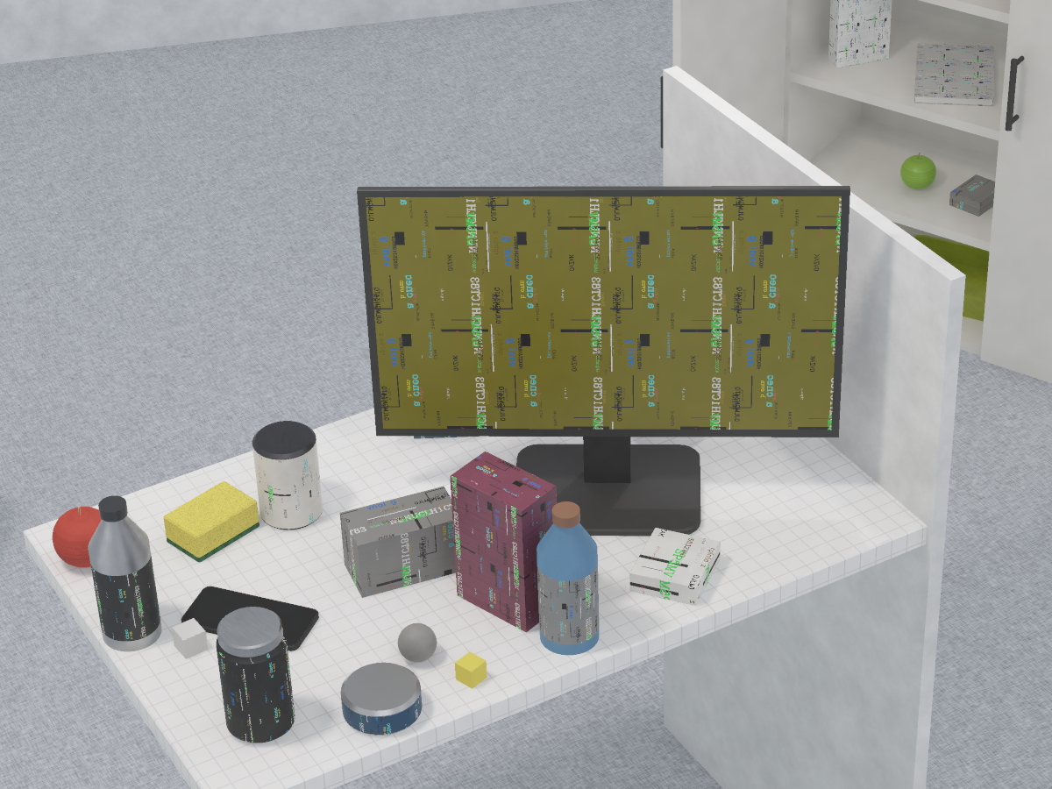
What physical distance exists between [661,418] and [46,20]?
9.768ft

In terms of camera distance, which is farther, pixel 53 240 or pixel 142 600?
pixel 53 240

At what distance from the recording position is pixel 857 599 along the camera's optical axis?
3.20 meters

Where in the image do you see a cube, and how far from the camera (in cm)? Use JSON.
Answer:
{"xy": [189, 638], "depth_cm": 283.5}

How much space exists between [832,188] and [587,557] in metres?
0.48

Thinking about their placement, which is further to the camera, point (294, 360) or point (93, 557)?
point (294, 360)

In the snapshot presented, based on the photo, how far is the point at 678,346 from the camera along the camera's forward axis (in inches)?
115.79

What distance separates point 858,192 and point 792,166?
163.3 cm

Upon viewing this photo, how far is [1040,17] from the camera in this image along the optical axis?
416.7cm

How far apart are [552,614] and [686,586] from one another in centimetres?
17.1

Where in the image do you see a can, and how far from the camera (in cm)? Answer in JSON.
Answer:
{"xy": [381, 699], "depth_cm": 273.1}

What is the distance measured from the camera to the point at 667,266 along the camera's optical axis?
113.38 inches

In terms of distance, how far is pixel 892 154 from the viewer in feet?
15.49

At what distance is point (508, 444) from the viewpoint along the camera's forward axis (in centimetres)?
315.7

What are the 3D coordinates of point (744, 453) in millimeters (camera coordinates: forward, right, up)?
(3126, 264, -71)

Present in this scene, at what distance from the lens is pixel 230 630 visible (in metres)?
2.68

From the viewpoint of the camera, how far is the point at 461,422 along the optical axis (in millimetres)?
3017

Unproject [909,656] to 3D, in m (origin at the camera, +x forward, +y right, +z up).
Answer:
(3.132, 0.464, -0.316)

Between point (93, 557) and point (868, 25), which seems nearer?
point (93, 557)
